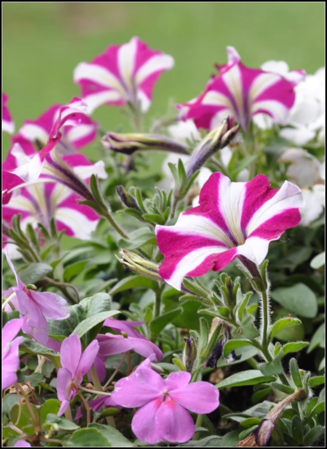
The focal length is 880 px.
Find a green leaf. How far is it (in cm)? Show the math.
Pixel: (245, 379)
Endpoints: (215, 385), (273, 376)
Apparent size = √((273 - 215)² + (385 - 376)²) = 59 px
Real size ≈ 2.4 cm
Distance from the camera = focal length · real size / apparent size = 880 · 2.4 / 59 = 35.8 cm
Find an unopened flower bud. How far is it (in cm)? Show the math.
Pixel: (141, 142)
Endpoints: (101, 140), (186, 147)
Apparent size = √((186 - 101)² + (147 - 140)²) = 85 px
Real size ≈ 4.5 cm
Distance from the camera = focal length · real size / apparent size = 880 · 4.5 / 85 = 46.6 cm
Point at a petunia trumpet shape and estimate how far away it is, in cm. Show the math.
Pixel: (227, 226)
Endpoints: (159, 267), (299, 189)
Apparent size = √((299 - 159)² + (267 - 189)²) = 160 px
Real size ≈ 6.3 cm
Distance from the camera = focal length · real size / apparent size = 880 · 6.3 / 160 = 34.6 cm
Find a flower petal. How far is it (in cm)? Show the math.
Pixel: (197, 397)
Endpoints: (169, 394), (218, 399)
Apparent size = √((218 - 169)² + (399 - 394)²) = 49 px
Real size ≈ 1.9 cm
Distance from the camera = focal length · real size / apparent size = 880 · 1.9 / 49 = 34.1 cm
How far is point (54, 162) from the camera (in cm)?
42.3
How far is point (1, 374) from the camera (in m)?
0.320
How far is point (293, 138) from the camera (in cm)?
58.0
